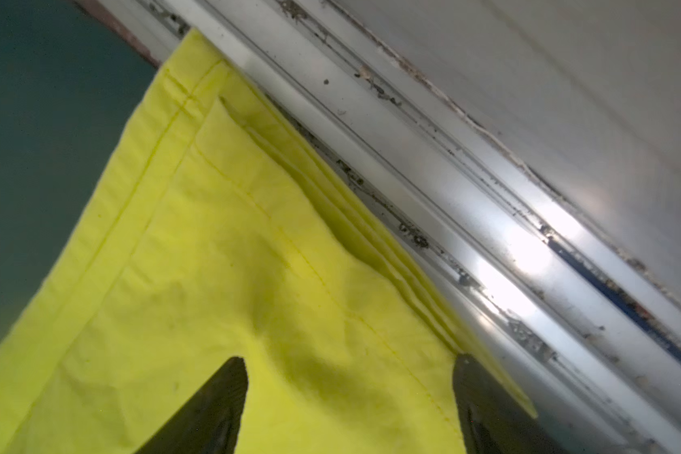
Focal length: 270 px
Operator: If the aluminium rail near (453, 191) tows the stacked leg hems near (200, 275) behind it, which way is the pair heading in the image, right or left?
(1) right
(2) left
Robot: (1) right
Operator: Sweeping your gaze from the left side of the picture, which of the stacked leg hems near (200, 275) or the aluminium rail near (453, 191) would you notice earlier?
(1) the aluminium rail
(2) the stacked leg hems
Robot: (2) the stacked leg hems
